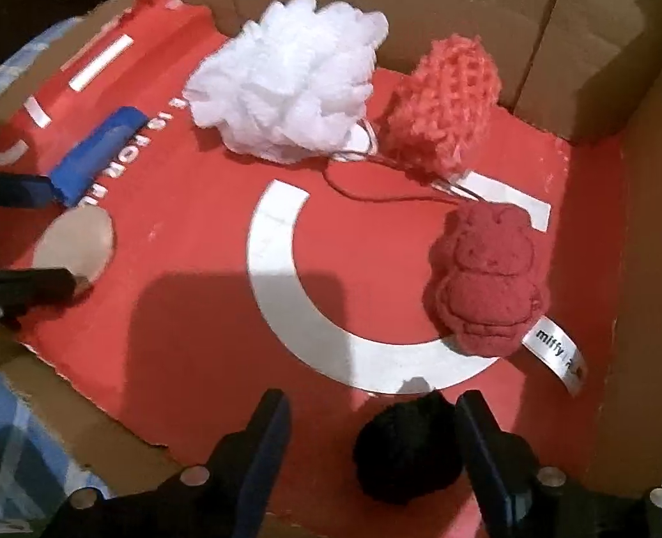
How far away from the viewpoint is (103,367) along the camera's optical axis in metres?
0.150

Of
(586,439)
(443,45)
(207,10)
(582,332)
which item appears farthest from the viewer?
(207,10)

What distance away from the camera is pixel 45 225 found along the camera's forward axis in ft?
0.623

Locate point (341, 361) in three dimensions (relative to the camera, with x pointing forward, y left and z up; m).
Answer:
(0.153, -0.004, -0.036)

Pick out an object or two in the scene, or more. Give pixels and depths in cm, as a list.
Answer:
- dark red plush (485, 280): 13.7 cm
- black pom-pom (406, 453): 11.1 cm

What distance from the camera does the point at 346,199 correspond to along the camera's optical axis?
0.624ft

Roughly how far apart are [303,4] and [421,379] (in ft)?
0.601

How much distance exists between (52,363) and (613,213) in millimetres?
274

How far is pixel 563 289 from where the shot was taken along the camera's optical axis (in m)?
0.161

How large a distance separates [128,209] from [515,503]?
0.694ft

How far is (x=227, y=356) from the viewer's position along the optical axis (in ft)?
0.505

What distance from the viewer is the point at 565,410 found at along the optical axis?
0.126 m

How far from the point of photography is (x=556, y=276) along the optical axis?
0.548 feet

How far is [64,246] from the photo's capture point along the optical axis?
0.174 metres

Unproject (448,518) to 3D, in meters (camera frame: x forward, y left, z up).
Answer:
(0.120, -0.042, -0.092)

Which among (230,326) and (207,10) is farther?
(207,10)

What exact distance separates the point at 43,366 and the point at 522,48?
0.953ft

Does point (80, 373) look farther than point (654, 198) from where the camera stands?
Yes
